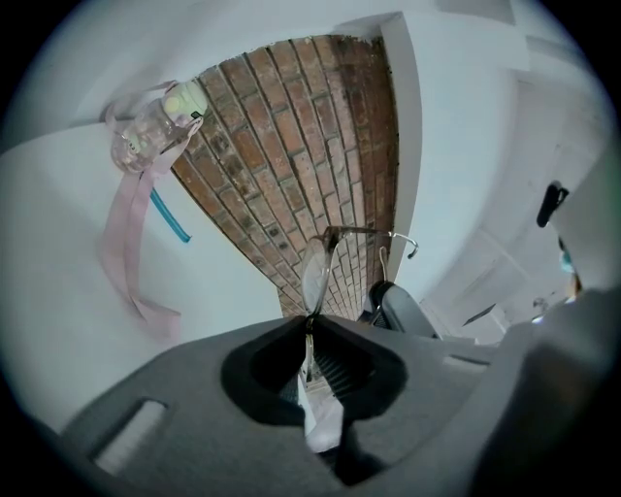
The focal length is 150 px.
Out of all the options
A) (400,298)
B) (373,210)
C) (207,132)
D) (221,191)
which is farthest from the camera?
(373,210)

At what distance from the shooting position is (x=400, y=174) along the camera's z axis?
0.494 m

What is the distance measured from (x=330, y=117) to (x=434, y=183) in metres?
0.446

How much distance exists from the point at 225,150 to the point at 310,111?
9.77 inches

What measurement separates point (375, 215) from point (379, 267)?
0.555 metres

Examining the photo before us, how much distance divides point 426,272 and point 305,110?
137.3 cm

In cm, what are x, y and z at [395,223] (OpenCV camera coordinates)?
(43.4, -11.5, 70.5)

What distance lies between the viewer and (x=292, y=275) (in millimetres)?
719

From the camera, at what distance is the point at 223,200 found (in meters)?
0.381

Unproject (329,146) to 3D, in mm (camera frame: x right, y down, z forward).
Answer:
(51, -306, 397)

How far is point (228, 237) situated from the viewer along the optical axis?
0.461 meters

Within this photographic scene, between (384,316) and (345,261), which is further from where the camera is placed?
(345,261)

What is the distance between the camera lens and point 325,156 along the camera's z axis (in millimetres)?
415

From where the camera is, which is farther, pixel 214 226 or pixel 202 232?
pixel 214 226

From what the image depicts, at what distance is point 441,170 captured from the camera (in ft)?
1.328

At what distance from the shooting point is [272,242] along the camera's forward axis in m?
0.544

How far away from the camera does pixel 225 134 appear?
280 millimetres

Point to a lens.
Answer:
(314, 276)
